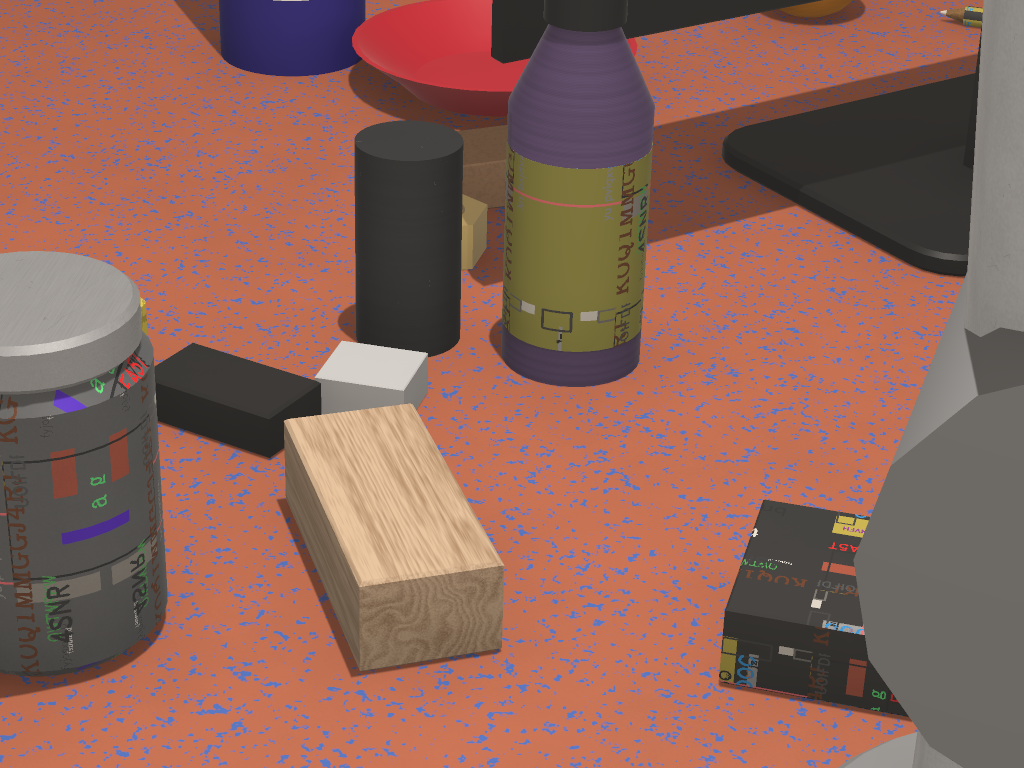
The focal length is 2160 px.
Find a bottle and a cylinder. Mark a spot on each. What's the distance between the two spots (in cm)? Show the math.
Bottle: at (577, 201), depth: about 78.0 cm
Cylinder: at (408, 235), depth: about 80.8 cm
Gap across the image: about 6.3 cm
Depth gap = 80.8 - 78.0 = 2.8 cm
Distance = sqrt(gap across the image^2 + depth gap^2) = sqrt(6.3^2 + 2.8^2) = 6.9 cm
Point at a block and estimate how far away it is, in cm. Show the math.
Position in the image: (371, 378)
Edge pixels: (314, 378), (427, 372)
Size in the image = sqrt((427 - 314)^2 + (378 - 372)^2) = 113 px
Physical size: about 4.2 cm
Distance from the camera = focal length * physical size / size in the image = 2160 * 4.2 / 113 = 80.3 cm
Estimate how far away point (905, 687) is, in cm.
44.6
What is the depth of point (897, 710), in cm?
63.9
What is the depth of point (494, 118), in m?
1.06
